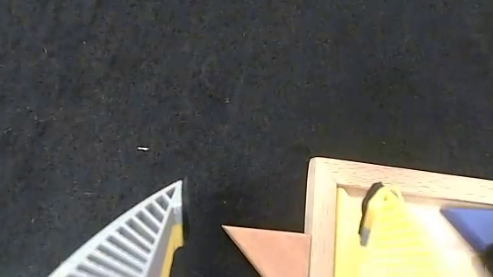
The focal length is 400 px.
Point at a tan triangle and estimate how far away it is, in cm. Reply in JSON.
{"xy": [275, 257], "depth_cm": 15.5}
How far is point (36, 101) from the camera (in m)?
0.158
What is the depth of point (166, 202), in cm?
12.0
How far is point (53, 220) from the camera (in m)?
0.150
